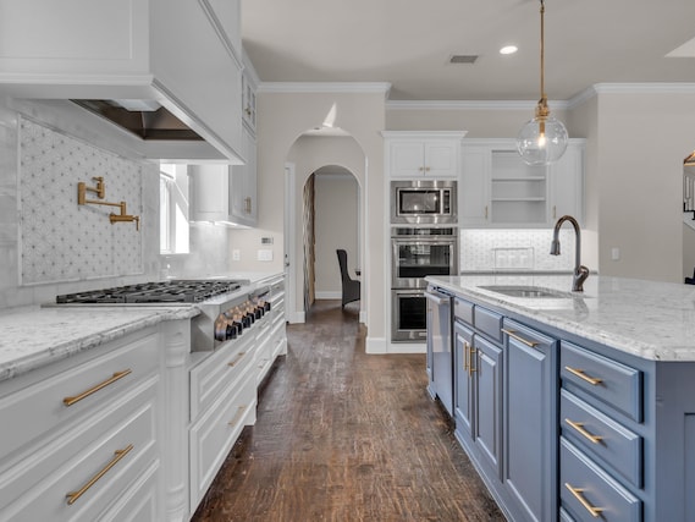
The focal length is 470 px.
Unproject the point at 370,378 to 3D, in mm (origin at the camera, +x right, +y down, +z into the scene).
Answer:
(201, 1017, 4100)

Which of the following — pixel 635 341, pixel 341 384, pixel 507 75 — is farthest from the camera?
pixel 507 75

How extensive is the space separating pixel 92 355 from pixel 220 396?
1.06 metres

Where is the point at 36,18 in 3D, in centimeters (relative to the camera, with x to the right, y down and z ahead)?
(-96, -74, 146)

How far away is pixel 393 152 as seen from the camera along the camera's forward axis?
16.7 feet

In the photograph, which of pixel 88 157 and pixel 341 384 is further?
pixel 341 384

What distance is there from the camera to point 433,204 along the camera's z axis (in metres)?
5.09

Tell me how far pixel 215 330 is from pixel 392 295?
3.46 metres

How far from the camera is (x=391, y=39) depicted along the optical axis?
13.4 ft

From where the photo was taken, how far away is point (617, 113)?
17.2 ft

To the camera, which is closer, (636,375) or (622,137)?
(636,375)

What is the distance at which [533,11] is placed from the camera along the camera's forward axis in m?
3.60

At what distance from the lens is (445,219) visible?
16.7 ft

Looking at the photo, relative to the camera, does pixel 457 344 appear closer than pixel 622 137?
Yes

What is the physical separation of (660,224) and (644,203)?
0.30 m

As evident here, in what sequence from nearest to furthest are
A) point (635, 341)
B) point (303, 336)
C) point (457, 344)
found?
1. point (635, 341)
2. point (457, 344)
3. point (303, 336)

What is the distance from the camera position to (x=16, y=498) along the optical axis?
896 millimetres

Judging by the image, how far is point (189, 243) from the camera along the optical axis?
3.57 m

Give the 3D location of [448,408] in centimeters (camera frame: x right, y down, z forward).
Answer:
(61, 89, 286)

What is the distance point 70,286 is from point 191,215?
1649 millimetres

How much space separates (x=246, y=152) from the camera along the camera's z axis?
4450mm

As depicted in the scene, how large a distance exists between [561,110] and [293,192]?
3844 millimetres

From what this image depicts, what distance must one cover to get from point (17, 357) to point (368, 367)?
150 inches
